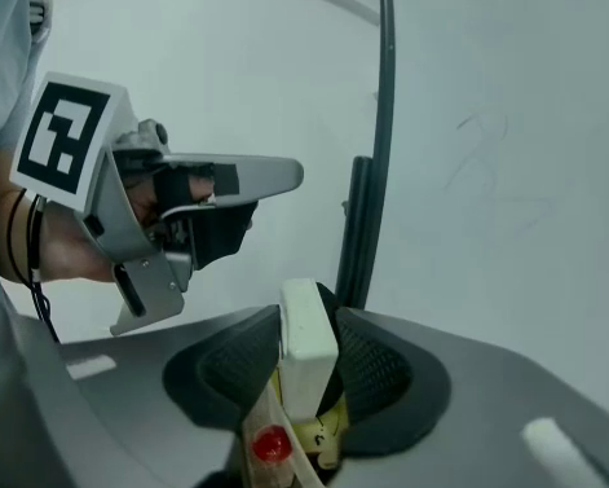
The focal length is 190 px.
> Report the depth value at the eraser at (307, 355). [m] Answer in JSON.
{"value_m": 0.101}
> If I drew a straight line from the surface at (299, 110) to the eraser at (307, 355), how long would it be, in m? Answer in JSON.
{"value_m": 0.822}
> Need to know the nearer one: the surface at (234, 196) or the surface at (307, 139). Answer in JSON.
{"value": "surface at (234, 196)"}
